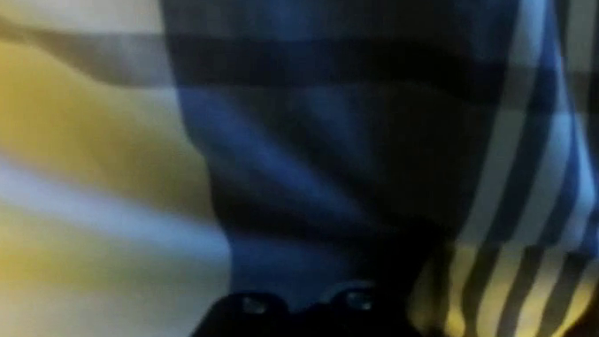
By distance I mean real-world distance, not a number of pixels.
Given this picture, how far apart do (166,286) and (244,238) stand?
0.02 meters

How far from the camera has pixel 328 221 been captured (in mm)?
146

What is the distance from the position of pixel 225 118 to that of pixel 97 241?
0.132ft

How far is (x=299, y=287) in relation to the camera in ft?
0.49

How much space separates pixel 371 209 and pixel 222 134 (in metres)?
0.04

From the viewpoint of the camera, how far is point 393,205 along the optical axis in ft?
0.47

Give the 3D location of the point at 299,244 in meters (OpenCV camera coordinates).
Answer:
(0.000, 0.017, 0.149)

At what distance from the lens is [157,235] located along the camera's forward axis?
0.486ft

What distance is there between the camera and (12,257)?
5.83 inches

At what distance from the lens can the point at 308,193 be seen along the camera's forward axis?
14.2 cm

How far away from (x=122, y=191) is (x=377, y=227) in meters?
0.06

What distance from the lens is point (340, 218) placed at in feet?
0.48

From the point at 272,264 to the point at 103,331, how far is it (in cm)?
4.1

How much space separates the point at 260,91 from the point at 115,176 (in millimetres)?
36

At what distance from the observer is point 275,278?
0.15 meters

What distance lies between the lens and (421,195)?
5.53 inches

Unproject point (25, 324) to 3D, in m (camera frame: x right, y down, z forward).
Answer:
(-0.060, 0.035, 0.153)

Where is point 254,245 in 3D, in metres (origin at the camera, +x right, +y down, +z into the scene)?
(-0.010, 0.018, 0.150)
